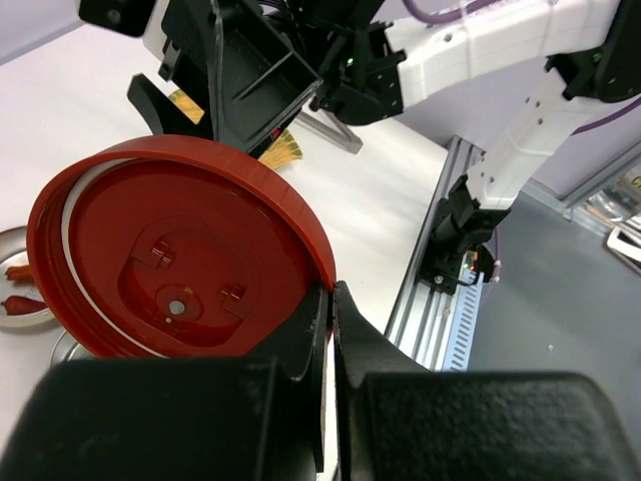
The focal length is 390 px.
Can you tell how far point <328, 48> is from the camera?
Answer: The camera is 31.6 cm from point <328, 48>.
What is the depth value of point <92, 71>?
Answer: Close to 64.1 cm.
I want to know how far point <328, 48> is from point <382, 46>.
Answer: Close to 5.6 cm.
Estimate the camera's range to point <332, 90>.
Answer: Approximately 32.9 cm.
